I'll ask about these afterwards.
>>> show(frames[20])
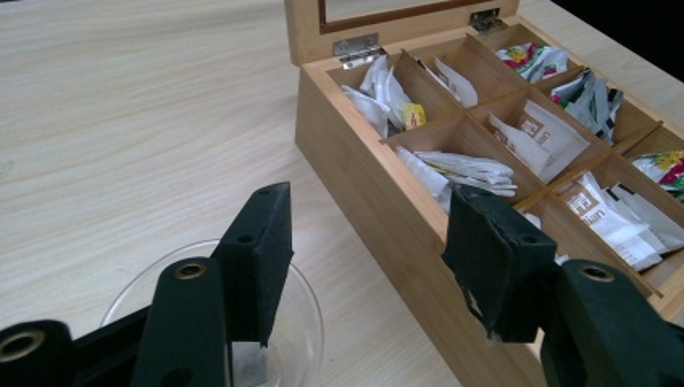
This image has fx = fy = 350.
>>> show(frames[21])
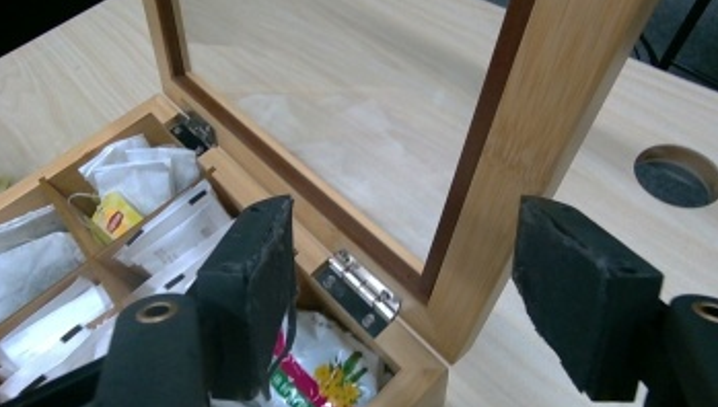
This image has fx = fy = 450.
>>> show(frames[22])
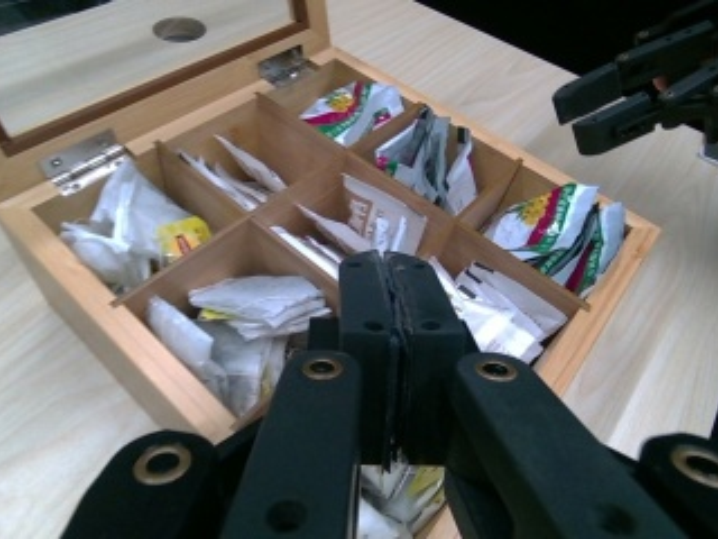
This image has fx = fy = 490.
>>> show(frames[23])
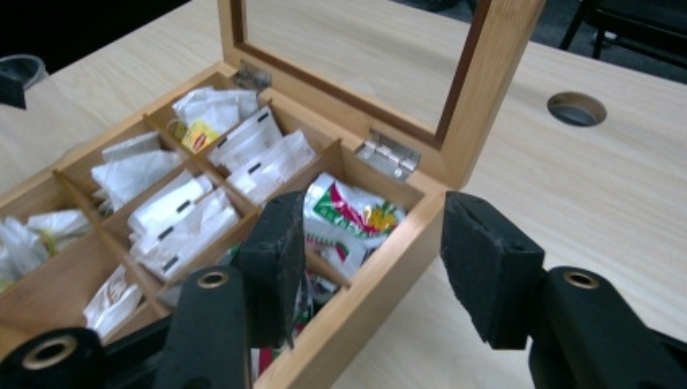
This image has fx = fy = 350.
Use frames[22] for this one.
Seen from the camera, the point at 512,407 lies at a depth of 6.4 cm.
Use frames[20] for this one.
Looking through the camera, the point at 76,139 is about 25.8 cm away.
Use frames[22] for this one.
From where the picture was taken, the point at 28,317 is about 25.5 cm away.
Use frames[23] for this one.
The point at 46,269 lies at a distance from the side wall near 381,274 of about 18.8 cm.
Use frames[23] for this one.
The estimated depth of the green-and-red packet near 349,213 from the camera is 21.3 cm.
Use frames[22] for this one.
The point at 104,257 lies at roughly 19.9 cm from the camera.
